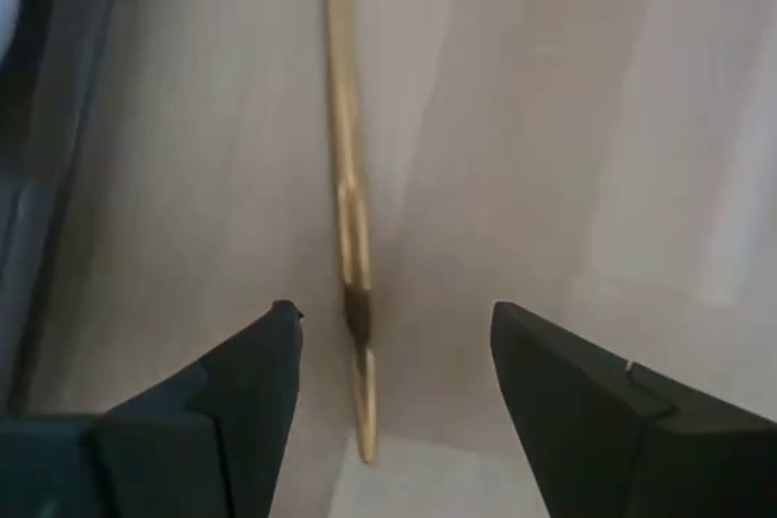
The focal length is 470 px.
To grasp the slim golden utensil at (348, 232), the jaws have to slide left.
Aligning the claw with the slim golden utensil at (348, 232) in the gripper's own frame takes 0.011 m to the left and 0.020 m up.
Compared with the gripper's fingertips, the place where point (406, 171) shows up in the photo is higher.
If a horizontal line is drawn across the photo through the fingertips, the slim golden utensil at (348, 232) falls above it.
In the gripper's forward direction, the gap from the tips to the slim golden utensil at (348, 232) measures 0.018 m.
